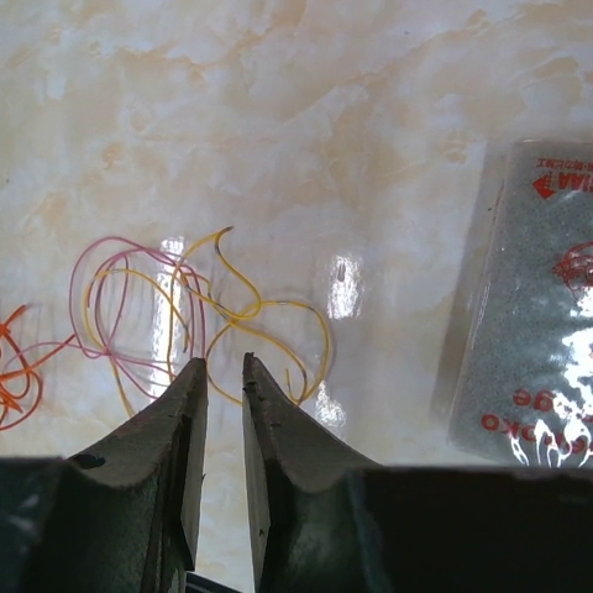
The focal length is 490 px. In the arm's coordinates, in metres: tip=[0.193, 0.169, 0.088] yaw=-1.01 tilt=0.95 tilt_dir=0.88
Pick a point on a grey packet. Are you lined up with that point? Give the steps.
Grey packet: at (542, 398)
Going straight down, the gripper lands at: (295, 347)
Error right in the picture ≈ 0.094 m
Error up in the picture ≈ -0.010 m
Picture right, in the arm's axes = (cos(yaw), sin(yaw)) = (cos(-1.01), sin(-1.01)) = (0.532, -0.847)
Picture up, in the arm's axes = (-sin(yaw), cos(yaw)) = (0.847, 0.532)
Move = error right * picture right + error up * picture up = 0.094 * (0.532, -0.847) + (-0.010) * (0.847, 0.532) = (0.042, -0.085) m
Target = tip + move = (0.193, 0.169) + (0.042, -0.085) = (0.235, 0.084) m
Distance to move = sqrt(0.042^2 + (-0.085)^2) = 0.095 m
Lined up (within 0.02 m)? 0.095 >= 0.02, so no
